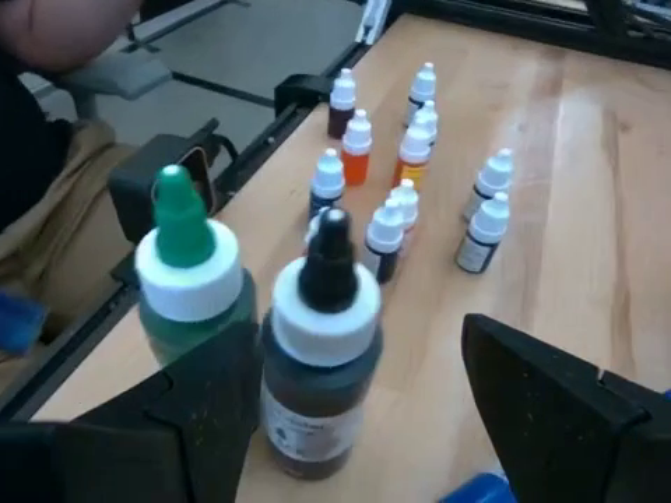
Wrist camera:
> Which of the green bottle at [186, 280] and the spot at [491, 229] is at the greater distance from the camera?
spot at [491, 229]
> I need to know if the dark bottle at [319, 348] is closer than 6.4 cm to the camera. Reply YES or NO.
NO.
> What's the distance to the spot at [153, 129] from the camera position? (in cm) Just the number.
172.6
